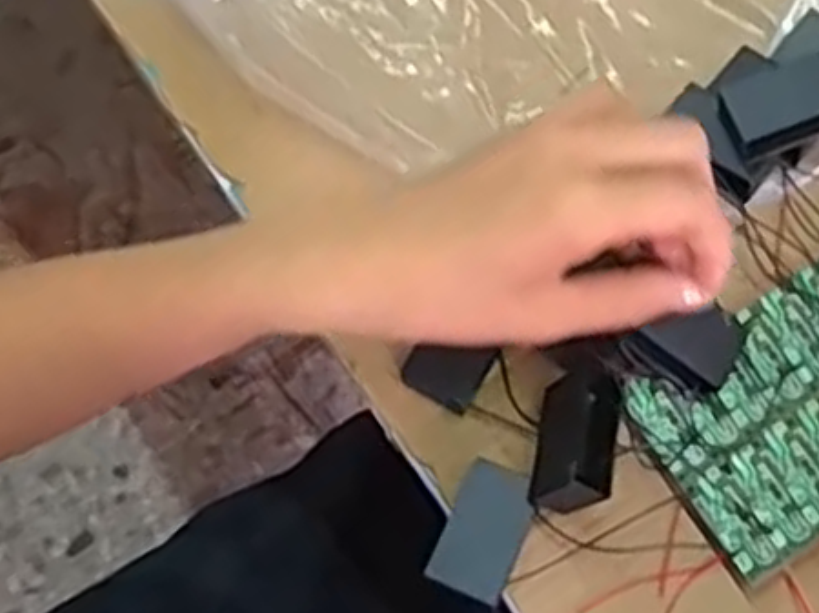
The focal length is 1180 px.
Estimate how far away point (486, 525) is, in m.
0.430
